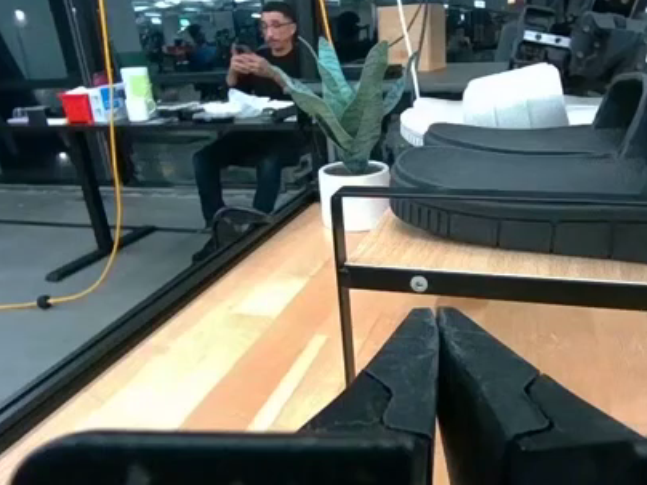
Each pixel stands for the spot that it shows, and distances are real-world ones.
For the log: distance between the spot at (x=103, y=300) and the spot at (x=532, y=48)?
2.55 m.
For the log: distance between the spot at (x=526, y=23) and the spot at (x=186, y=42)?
3.61 m.
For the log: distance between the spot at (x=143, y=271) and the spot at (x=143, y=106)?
0.94 m.
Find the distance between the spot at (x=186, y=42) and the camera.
3.72 m.
